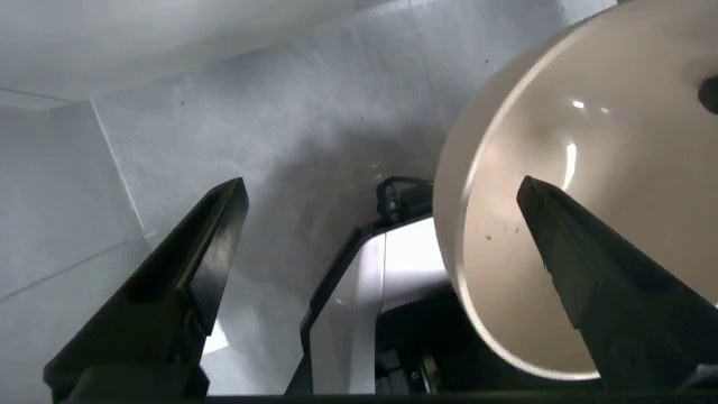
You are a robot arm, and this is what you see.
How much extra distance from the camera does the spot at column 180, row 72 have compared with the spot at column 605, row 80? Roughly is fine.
About 387 millimeters.
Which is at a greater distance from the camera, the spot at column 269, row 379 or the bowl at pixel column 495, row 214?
The spot at column 269, row 379.
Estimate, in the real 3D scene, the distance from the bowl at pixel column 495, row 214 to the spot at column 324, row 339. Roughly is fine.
About 334 millimeters.
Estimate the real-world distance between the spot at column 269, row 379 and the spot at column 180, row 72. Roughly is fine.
About 579 millimeters.
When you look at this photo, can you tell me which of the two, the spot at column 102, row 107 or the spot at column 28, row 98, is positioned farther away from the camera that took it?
The spot at column 102, row 107.
